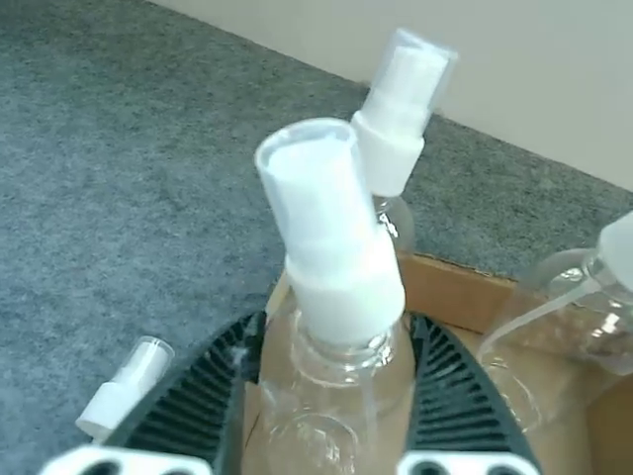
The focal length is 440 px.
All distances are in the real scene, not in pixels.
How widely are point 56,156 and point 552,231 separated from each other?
320mm

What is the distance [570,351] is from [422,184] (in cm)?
17.4

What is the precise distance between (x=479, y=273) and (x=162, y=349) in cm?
14.5

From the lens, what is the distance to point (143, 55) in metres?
0.379

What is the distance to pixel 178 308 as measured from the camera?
0.731 ft

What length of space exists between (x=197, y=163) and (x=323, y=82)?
142 millimetres

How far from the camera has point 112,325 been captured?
21.4cm

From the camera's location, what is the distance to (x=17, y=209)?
257 mm

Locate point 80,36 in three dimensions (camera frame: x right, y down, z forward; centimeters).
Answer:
(-21.7, -17.7, 39.2)

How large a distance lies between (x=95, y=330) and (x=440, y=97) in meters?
0.287

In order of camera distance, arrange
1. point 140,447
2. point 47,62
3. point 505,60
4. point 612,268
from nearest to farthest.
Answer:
point 140,447, point 612,268, point 505,60, point 47,62

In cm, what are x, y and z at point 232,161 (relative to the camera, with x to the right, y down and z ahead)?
(-6.4, -5.1, 30.0)

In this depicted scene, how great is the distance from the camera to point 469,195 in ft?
0.979

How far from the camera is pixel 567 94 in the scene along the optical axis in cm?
30.1

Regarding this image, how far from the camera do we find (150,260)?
0.789 feet

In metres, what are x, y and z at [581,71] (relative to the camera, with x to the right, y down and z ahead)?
(0.164, -0.107, 0.289)

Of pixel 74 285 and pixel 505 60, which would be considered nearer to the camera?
pixel 74 285

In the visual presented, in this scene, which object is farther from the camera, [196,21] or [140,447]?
[196,21]

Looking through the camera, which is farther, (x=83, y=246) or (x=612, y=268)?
(x=83, y=246)

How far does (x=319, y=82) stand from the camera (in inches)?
14.79

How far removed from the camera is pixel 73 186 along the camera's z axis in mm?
272

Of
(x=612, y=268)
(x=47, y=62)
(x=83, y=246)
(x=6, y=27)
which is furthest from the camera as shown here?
(x=6, y=27)

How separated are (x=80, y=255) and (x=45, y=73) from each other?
0.652 feet
